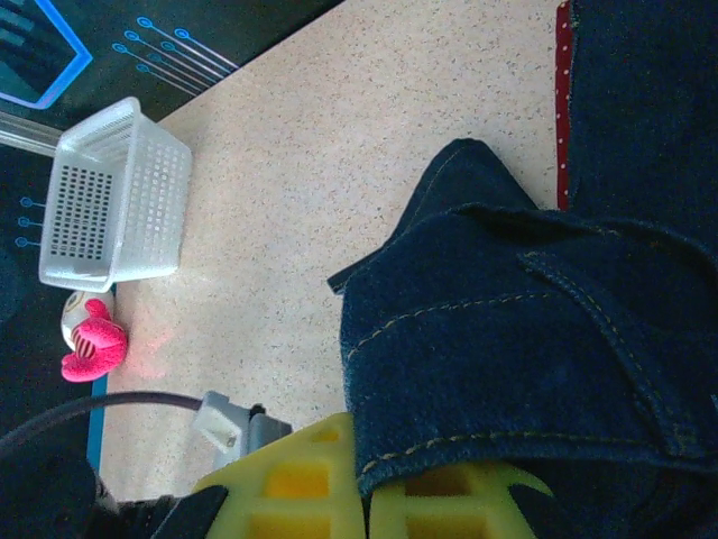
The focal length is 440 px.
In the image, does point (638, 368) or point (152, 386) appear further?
point (152, 386)

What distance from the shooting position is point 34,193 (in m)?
0.79

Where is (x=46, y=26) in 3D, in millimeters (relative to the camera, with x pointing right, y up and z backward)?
(-394, 310, -546)

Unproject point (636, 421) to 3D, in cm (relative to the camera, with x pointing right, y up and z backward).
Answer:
(4.4, -2.3, -6.9)

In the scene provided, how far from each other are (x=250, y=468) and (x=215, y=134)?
2.102 feet

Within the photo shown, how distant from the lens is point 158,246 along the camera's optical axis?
61.6cm

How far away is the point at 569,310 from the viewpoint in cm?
8.3

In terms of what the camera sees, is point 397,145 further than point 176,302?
No

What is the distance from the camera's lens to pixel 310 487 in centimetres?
7.2

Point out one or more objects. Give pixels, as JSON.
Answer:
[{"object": "red dotted skirt", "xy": [564, 101]}]

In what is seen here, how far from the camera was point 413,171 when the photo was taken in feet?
1.31

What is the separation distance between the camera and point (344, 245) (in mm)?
444

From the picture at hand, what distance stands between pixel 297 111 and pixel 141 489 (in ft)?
1.91

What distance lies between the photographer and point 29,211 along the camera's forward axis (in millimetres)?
785

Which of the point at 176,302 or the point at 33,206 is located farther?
the point at 33,206

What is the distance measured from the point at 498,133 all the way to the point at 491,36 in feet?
0.29

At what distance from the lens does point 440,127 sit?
388mm
